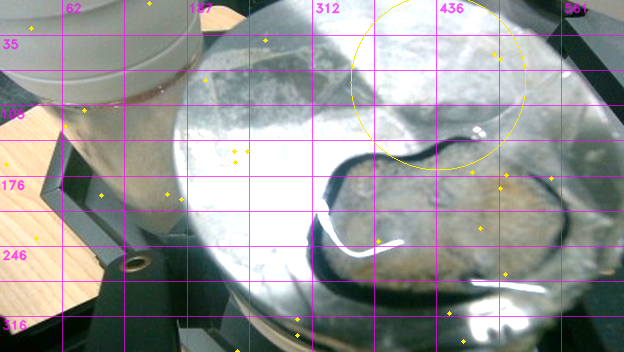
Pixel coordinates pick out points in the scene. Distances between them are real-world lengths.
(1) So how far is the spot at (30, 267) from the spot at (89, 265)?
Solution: 4.7 centimetres
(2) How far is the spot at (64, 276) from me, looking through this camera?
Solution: 25.8 centimetres
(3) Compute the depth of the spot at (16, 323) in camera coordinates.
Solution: 23.9 centimetres
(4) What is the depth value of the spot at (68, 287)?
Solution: 25.3 centimetres
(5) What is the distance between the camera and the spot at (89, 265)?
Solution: 26.2 centimetres
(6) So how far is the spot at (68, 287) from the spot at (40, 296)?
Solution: 2.0 centimetres
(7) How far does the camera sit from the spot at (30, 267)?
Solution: 26.1 centimetres
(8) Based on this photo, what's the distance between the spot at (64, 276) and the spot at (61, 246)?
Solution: 2.7 centimetres
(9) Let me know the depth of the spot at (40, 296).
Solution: 24.9 centimetres
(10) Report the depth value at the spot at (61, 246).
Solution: 27.0 centimetres
